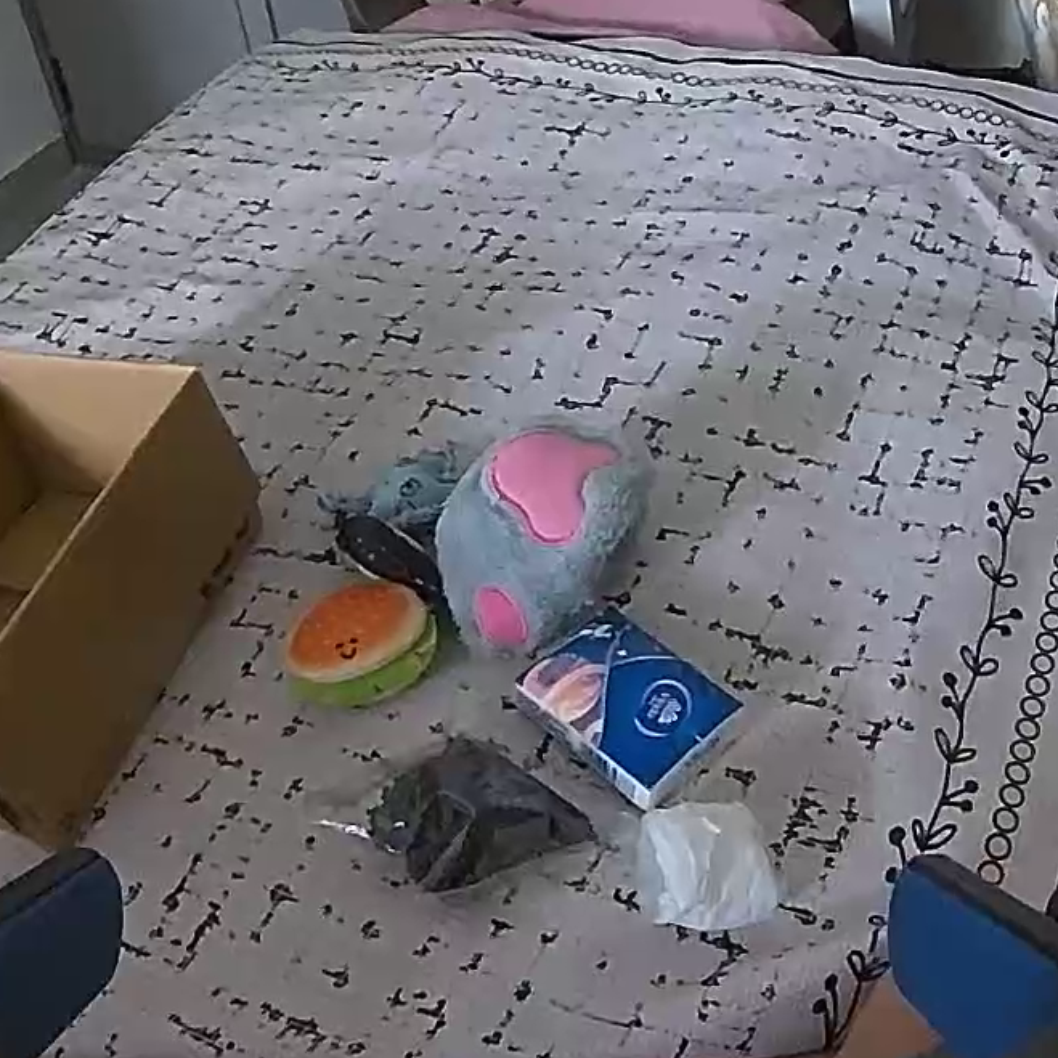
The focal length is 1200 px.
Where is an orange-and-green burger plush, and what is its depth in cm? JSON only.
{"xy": [363, 646], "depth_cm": 46.1}
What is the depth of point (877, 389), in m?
0.56
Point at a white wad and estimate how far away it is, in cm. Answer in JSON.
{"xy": [708, 862], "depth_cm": 38.0}
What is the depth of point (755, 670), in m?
0.47
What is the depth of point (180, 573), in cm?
50.2
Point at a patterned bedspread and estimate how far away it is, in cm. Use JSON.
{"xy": [708, 284], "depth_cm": 63.5}
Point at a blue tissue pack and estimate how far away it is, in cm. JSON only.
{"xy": [628, 710], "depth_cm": 43.3}
